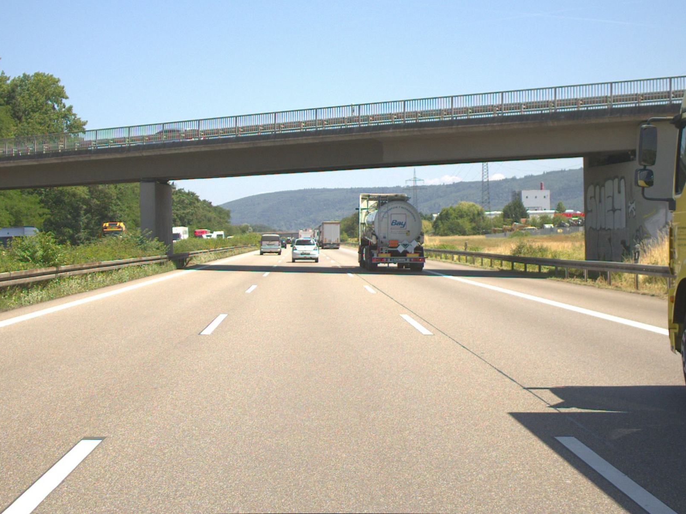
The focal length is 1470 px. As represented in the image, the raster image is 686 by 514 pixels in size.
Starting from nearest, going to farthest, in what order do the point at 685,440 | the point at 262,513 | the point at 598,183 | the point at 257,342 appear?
the point at 262,513
the point at 685,440
the point at 257,342
the point at 598,183

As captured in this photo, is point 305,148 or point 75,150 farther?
point 75,150

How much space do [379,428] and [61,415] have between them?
275cm

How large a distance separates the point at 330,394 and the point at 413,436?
2957 millimetres

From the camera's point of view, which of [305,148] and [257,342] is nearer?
[257,342]

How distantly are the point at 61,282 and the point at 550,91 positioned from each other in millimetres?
26633

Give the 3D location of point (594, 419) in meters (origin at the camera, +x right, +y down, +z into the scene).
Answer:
(2.12, 1.37, 12.45)

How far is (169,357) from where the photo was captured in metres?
18.5

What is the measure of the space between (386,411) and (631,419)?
82.8 inches

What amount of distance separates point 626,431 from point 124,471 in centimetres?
420

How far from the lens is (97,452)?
10343 millimetres

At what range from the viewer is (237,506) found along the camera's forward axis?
836 centimetres

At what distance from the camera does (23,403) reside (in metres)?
13.4

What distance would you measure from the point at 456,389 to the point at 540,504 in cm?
639

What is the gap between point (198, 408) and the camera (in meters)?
13.1

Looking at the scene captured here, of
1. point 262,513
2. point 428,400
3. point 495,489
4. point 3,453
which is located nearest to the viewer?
point 262,513

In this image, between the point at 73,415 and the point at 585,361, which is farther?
the point at 585,361

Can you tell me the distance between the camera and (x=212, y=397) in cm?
1406

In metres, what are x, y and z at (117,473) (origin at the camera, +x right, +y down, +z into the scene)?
(-1.45, 1.39, 9.44)

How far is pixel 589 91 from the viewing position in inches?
2261

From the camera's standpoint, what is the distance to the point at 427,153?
212 ft

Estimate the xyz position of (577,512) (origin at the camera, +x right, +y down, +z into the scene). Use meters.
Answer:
(1.32, 1.43, 8.29)

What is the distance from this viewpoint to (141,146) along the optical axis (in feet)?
242
